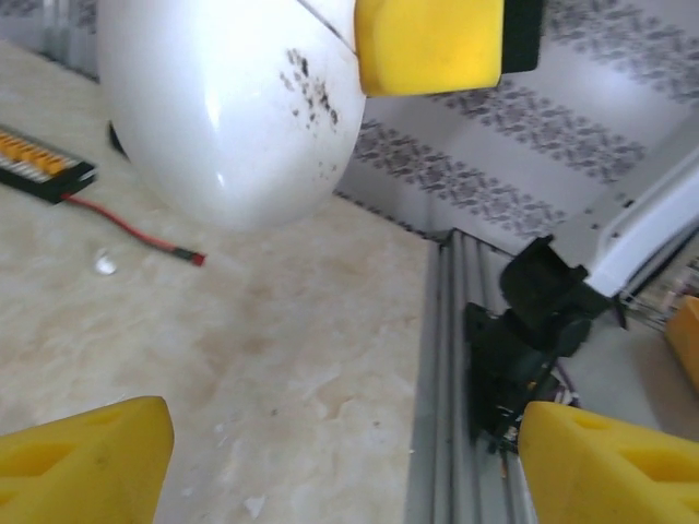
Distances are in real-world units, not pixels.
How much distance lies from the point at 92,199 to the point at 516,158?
572mm

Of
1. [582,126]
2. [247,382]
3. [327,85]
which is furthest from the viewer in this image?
[582,126]

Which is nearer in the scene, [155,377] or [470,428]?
[155,377]

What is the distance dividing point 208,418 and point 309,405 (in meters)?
0.080

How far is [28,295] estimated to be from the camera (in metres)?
0.323

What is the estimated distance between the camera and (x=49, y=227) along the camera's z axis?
0.384 metres

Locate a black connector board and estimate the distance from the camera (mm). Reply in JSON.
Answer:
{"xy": [33, 164], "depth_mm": 416}

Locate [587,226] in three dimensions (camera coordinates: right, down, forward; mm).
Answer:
(210, -34, 366)

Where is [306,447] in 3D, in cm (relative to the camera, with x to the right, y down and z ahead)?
(-2.6, 13.3, 31.3)

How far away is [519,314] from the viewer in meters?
0.401

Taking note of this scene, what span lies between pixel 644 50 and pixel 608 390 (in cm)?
44.0

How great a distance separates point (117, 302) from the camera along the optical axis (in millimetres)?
349

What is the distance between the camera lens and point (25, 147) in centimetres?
42.0

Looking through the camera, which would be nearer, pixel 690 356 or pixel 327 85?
pixel 327 85

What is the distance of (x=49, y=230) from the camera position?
0.381 m

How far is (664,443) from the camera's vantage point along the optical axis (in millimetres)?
69

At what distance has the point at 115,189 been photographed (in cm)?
46.3

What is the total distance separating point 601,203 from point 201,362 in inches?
14.06
